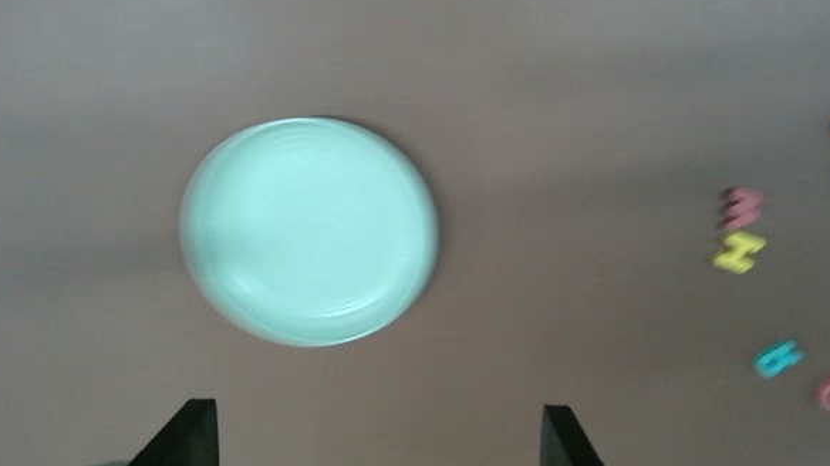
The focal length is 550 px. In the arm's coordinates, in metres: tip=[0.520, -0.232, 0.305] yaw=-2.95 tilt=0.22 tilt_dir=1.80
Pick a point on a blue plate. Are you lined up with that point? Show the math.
Blue plate: at (311, 228)
Where the gripper would land: (398, 191)
Error right in the image ≈ -0.075 m
Error up in the image ≈ -0.033 m
Image right, in the arm's axes = (cos(yaw), sin(yaw)) = (cos(-2.95), sin(-2.95)) = (-0.982, -0.190)
Image up, in the arm's axes = (-sin(yaw), cos(yaw)) = (0.190, -0.982)
Move = error right × image right + error up × image up = -0.075 × (-0.982, -0.190) + (-0.033) × (0.190, -0.982) = (0.067, 0.047) m
New position = tip + move = (0.520, -0.232) + (0.067, 0.047) = (0.587, -0.185) m
Length of the move = √(0.067² + 0.047²) = 0.082 m
Lined up (within 0.02 m)? 0.082 ≥ 0.02, so no
